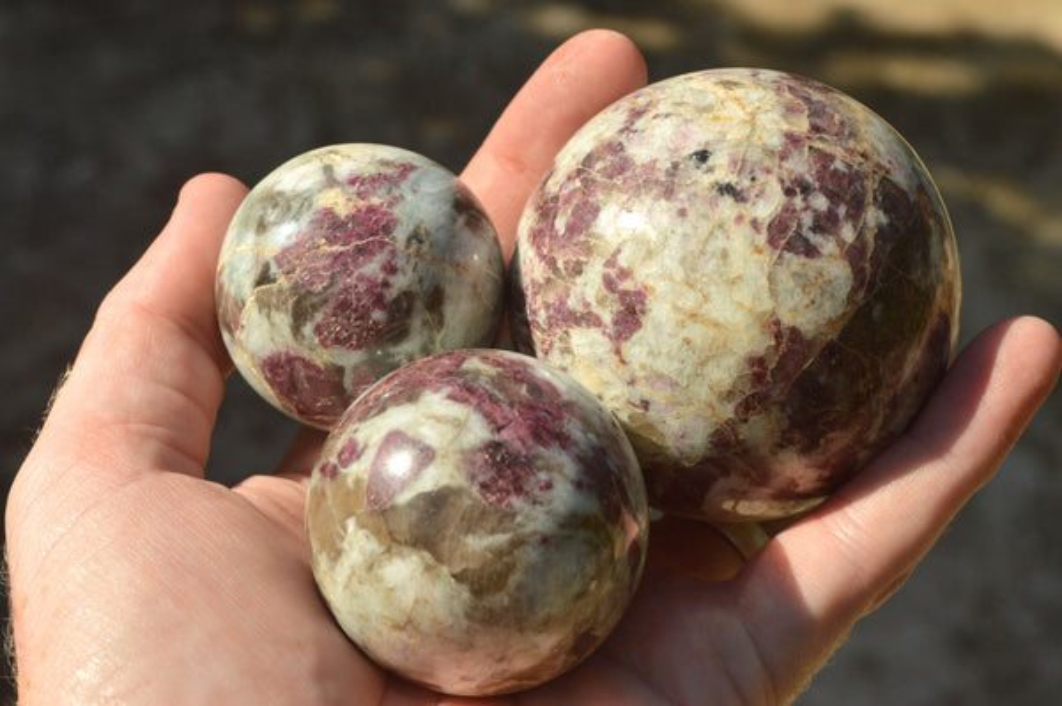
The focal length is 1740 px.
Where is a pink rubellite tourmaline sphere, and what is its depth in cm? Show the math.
Location: (742, 285)
Edges: (625, 98), (855, 469)
Span in the image = sqrt((855 - 625)**2 + (469 - 98)**2) = 437 px
Real span ~ 7.6 cm
Depth = focal length * real span / span in the image = 1740 * 7.6 / 437 = 30.3 cm
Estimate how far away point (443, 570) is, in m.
0.279
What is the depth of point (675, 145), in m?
0.306
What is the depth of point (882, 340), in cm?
30.1
